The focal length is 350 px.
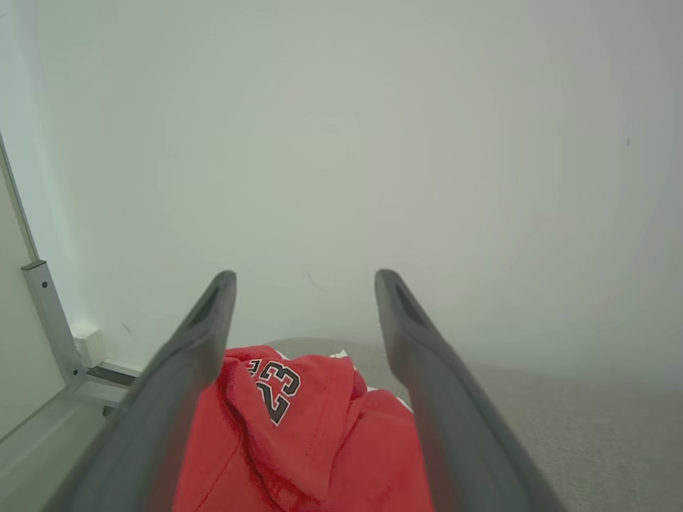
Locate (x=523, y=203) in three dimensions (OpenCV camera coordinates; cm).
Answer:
(23.8, -6.9, 48.4)

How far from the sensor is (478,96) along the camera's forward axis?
0.46m

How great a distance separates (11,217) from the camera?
1.853 feet

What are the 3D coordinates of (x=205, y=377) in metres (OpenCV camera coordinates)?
(-0.033, 0.030, 0.080)

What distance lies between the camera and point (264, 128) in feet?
1.76

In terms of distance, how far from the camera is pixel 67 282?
27.17 inches

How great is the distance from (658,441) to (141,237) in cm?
78.5

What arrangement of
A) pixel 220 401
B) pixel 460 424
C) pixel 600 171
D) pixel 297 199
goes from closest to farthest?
pixel 460 424, pixel 220 401, pixel 600 171, pixel 297 199

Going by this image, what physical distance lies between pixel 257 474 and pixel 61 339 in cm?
72.1

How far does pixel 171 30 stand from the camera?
1.714 feet

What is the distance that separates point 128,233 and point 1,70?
36.0 cm

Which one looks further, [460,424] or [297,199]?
[297,199]

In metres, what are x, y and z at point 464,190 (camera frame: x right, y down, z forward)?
(0.166, -0.089, 0.496)

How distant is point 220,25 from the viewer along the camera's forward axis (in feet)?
1.65

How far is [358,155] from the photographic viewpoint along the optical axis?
0.52 meters

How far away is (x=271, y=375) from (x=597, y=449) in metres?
0.29

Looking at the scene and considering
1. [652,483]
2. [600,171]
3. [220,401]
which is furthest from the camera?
[600,171]

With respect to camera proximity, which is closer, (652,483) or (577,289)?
(652,483)

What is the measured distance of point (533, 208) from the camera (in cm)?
48.3

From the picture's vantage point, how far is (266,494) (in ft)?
0.62

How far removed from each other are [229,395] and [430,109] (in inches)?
17.18

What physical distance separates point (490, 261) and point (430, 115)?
21.8 cm

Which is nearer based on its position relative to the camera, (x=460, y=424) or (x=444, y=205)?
(x=460, y=424)
